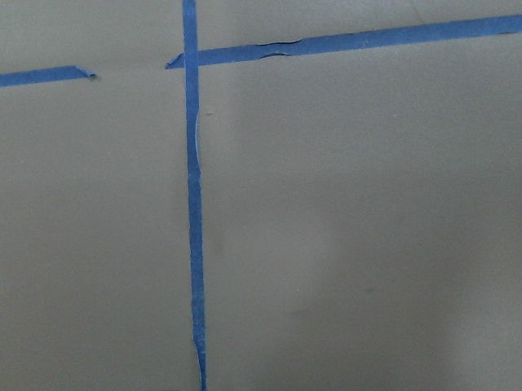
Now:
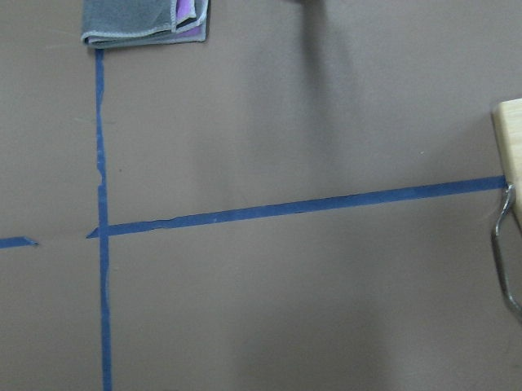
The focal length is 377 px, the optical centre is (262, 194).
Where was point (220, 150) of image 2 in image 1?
out of view
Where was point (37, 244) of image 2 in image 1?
[94, 76]
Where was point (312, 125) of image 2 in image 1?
out of view
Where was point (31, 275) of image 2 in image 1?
[87, 119]
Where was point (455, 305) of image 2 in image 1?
out of view
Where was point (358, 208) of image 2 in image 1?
out of view
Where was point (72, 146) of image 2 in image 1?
out of view
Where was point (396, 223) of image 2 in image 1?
out of view
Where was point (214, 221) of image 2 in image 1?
[363, 45]
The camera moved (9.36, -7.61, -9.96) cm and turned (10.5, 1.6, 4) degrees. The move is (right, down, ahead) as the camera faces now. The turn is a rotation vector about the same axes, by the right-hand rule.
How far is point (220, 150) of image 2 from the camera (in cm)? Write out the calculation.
In image 1: out of view, so can't triangulate
Depth by eye ≈ 35.3 cm
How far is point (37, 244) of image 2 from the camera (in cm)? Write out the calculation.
In image 1: (94, 76)
Lens distortion: small
Corrected for the turn = (94, 76) rotated by (-10.5, -1.6, -4) degrees = (82, 159)
Disparity in y = 159 − 244 = -85 px
Pixels from centre = 159 − 194 = -35 px
Depth = (focal length × move down − pixels from centre × move ahead) ÷ disparity = (377 × (-7.61) − (-35) × (-9.96)) ÷ (-85) = (-2868.97 − 348.6) ÷ (-85) = -3217.57 ÷ (-85) = 37.9 cm
